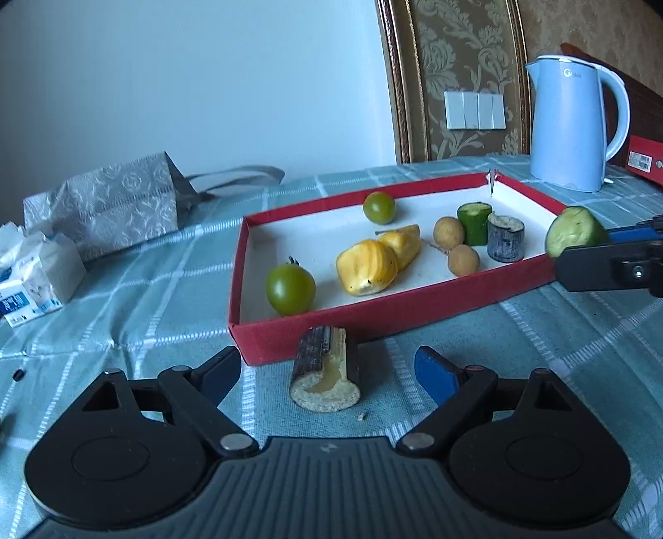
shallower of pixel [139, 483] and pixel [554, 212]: Pixel [139, 483]
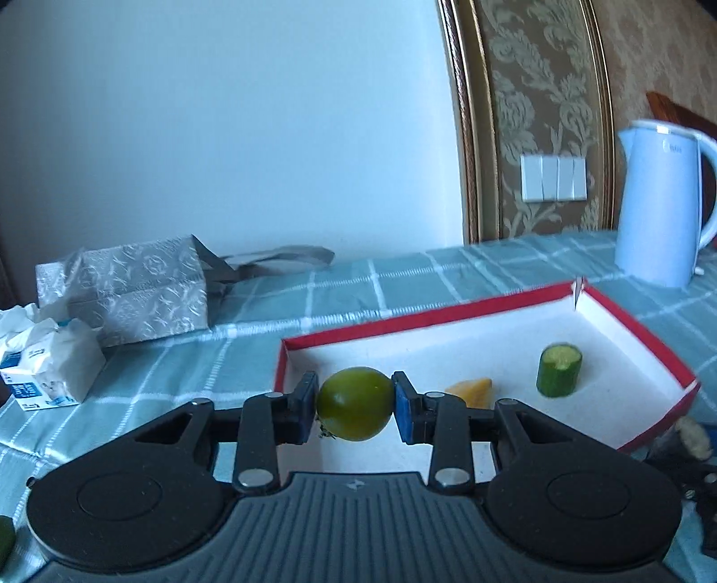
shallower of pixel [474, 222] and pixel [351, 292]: Pixel [351, 292]
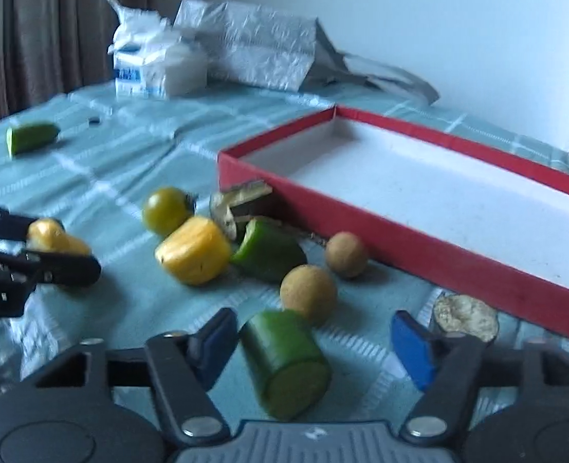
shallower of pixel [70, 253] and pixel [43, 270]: Pixel [43, 270]
